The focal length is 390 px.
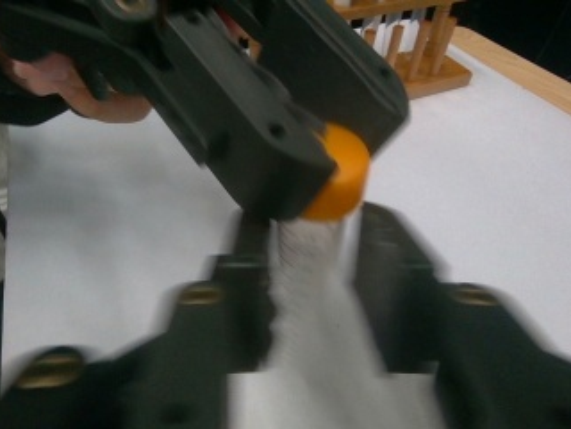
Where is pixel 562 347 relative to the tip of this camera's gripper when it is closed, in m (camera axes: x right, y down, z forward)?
(0.151, 0.067, 0.109)

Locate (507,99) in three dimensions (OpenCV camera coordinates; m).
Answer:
(0.227, -0.118, 0.399)

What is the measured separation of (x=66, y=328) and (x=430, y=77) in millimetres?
385

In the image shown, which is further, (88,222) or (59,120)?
(59,120)

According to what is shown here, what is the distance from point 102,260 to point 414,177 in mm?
242

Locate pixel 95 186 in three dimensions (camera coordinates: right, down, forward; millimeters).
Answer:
(-150, -22, 301)

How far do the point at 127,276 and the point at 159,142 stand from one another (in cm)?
14.0

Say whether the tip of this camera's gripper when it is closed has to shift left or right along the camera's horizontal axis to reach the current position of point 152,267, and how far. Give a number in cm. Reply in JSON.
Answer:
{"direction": "left", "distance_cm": 9.3}

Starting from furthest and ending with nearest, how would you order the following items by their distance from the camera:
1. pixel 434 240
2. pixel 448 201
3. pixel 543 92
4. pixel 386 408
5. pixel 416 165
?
1. pixel 543 92
2. pixel 416 165
3. pixel 448 201
4. pixel 434 240
5. pixel 386 408

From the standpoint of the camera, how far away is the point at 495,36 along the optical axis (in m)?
1.323

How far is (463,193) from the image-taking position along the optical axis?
0.996 feet

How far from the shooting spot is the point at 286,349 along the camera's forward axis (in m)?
0.216

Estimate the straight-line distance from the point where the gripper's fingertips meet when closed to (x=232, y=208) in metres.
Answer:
0.183

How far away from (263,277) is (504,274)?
235 millimetres

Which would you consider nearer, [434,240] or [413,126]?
[434,240]

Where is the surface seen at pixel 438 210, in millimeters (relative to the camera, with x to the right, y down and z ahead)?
(114, -3, 292)

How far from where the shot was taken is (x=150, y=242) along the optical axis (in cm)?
26.5

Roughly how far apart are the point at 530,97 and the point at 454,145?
0.440 ft

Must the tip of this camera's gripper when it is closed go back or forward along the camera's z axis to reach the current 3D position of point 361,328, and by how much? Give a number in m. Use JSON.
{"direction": "forward", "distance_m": 0.114}

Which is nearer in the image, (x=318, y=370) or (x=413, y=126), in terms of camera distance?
(x=318, y=370)

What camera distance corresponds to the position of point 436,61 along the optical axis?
15.56 inches

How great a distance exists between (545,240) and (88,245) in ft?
1.041

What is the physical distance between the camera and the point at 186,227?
0.274 metres

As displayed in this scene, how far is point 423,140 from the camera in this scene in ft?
1.148

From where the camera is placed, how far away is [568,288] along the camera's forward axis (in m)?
0.247

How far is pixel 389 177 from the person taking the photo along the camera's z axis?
0.315 m

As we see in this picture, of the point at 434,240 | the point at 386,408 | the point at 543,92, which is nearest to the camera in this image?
the point at 386,408
